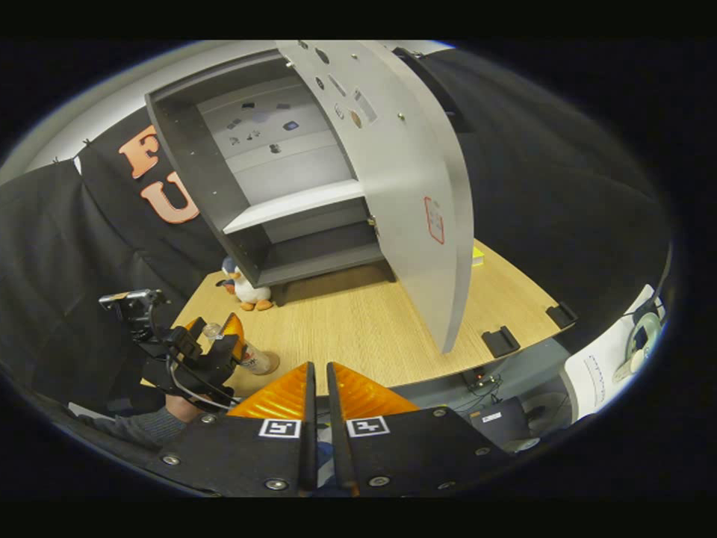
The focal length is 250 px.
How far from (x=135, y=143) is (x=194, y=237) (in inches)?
26.69

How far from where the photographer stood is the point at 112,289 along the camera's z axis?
0.77m

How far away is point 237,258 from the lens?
605 millimetres

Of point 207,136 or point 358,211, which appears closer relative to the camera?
point 207,136

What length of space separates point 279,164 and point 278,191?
0.12m

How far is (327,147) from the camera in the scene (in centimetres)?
74.0

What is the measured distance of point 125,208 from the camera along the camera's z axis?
0.69 meters

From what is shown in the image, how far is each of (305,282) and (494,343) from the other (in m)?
0.66

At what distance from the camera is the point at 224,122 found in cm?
59.3

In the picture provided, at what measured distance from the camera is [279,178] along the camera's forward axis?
0.77 m

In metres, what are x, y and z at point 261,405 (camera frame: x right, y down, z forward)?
(-0.042, 0.072, 0.086)

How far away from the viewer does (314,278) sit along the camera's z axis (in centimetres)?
86.0

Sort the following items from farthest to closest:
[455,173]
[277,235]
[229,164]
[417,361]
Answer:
1. [277,235]
2. [229,164]
3. [417,361]
4. [455,173]

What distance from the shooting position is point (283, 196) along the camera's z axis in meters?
0.80

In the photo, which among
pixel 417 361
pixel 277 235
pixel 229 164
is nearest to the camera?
pixel 417 361

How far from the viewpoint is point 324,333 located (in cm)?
61.3

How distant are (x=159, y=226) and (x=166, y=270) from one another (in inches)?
10.85

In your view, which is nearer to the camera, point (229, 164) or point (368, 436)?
point (368, 436)

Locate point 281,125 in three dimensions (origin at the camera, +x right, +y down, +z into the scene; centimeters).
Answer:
(-23.9, -58.1, 66.1)

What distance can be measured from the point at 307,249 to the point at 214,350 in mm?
579

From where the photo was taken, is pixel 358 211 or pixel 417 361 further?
pixel 358 211

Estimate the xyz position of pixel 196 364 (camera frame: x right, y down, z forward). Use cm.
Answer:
(-23.4, 16.3, 26.4)

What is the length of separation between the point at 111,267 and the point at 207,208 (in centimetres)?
94.4
